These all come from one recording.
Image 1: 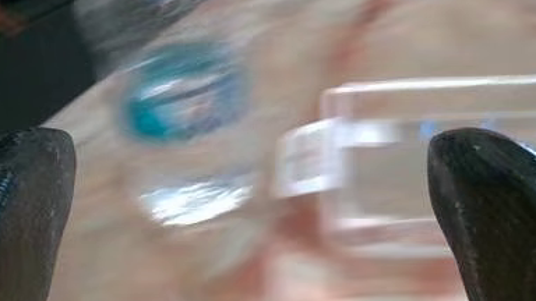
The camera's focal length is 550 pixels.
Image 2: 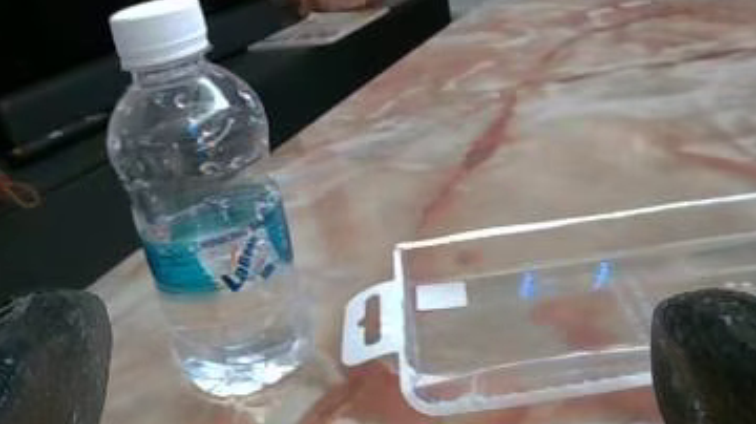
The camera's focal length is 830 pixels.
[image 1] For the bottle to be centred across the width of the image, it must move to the right.
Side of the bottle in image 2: left.
